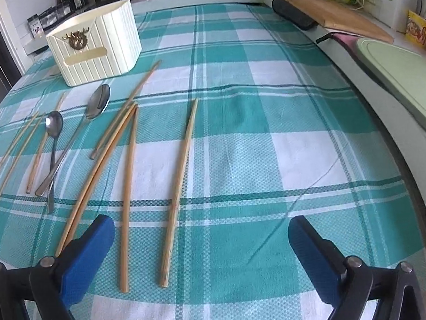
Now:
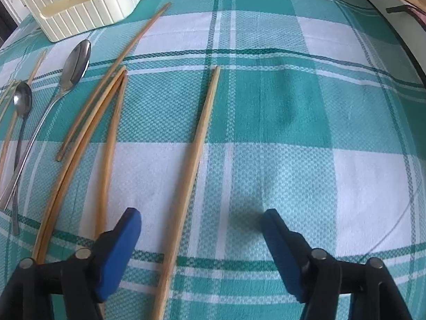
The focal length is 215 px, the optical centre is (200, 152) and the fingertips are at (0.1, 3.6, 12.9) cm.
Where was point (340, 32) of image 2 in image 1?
[279, 66]
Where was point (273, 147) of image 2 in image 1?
[232, 135]
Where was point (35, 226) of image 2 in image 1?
[71, 203]
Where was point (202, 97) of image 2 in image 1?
[187, 115]
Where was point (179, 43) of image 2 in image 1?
[170, 86]
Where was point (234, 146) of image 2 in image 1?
[209, 137]
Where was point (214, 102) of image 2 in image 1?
[195, 117]
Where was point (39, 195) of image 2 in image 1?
[75, 182]
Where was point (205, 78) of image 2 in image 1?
[189, 105]
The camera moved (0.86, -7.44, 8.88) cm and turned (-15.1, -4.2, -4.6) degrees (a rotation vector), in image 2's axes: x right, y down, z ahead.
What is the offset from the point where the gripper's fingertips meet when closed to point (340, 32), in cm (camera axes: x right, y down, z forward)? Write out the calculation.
In image 1: (279, 66)
Lens distortion: too large to triangulate
Depth by eye ≈ 18.3 cm
Right of the camera ≈ 16.5 cm
Down from the camera ≈ -14.2 cm
Offset = (right, down, depth) - fingertips = (16.5, -14.2, 18.3) - (0.1, 3.6, 12.9) = (16.4, -17.8, 5.4) cm
Would closing now pinch that exact spot? no
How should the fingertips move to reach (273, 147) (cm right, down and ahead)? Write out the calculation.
In image 1: (232, 135)
Lens distortion: small
Without the rotation = (232, 135) rotated by (15.1, 4.2, 4.6) degrees = (254, 78)
Disparity in y = 78 - 147 = -69 px
Pixels from centre = 78 - 152 = -74 px
Depth = (focal length · move down - pixels from centre · move ahead) / disparity = (215 · (-7.44) - (-74) · 8.88) / (-69) = (-1599.6 - (-657.12)) / (-69) = -942.48 / (-69) = 13.7 cm
Right of the camera ≈ 4.9 cm
Down from the camera ≈ -0.4 cm
Offset = (right, down, depth) - fingertips = (4.9, -0.4, 13.7) - (0.1, 3.6, 12.9) = (4.8, -4.0, 0.8) cm
Would closing now pinch that exact spot? no
